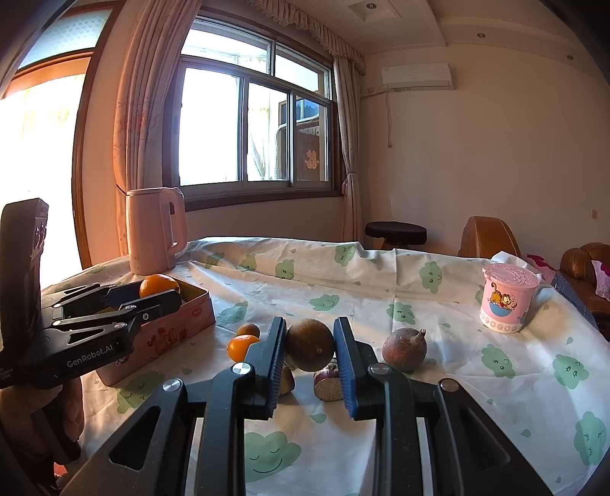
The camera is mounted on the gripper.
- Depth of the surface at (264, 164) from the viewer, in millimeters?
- Approx. 1732 millimeters
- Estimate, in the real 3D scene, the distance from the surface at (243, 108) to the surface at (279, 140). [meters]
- Approx. 0.471 meters
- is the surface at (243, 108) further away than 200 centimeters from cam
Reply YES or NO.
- NO
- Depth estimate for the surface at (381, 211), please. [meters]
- Approx. 2.506 meters
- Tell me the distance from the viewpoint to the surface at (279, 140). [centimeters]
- Approx. 179.9 centimeters
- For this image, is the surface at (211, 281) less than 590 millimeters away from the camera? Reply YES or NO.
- YES
